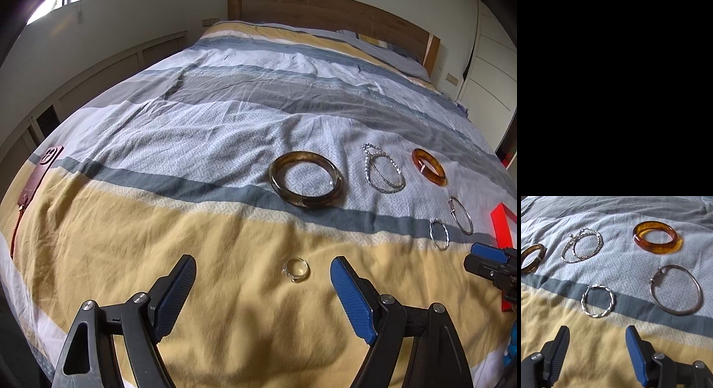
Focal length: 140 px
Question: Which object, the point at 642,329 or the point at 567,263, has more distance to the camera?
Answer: The point at 567,263.

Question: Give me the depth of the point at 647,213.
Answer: ~25 centimeters.

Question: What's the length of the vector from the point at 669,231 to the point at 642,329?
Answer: ~17 centimeters.

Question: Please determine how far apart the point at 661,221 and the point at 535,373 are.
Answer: ~28 centimeters.

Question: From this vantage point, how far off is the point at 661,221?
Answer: ~24 centimeters.

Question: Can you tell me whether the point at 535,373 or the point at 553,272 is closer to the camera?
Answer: The point at 535,373.

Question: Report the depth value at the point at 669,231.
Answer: ~22 centimeters.

